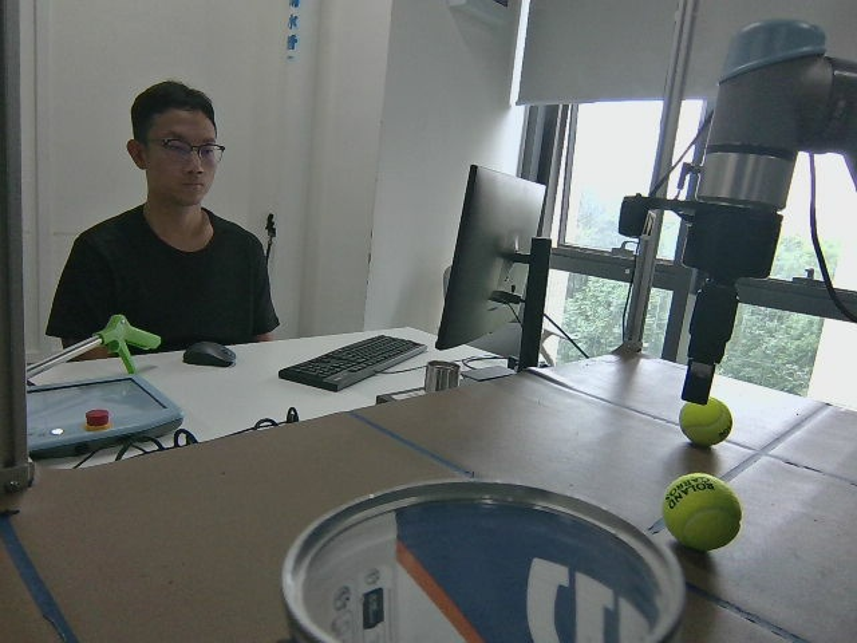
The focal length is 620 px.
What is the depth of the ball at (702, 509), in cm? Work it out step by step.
True size: about 6.7 cm
Edge pixels: (702, 473), (702, 549)
Size in the image = 549 - 473 = 76 px
Depth = focal length * true size / size in the image = 620 * 6.7 / 76 = 54.7 cm
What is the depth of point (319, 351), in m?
1.519
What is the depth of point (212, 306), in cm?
149.6
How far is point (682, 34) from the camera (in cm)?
125.3
